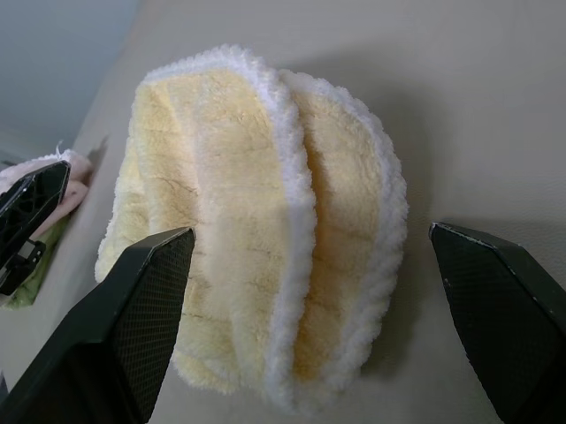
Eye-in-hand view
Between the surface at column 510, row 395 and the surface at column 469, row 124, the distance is 0.069 metres.
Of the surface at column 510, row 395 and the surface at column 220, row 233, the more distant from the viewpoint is the surface at column 220, row 233.
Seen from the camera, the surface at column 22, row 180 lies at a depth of 0.210 metres.
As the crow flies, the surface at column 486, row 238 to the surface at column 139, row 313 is 0.073 metres.
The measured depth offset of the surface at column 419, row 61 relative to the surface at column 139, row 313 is 0.054 metres.
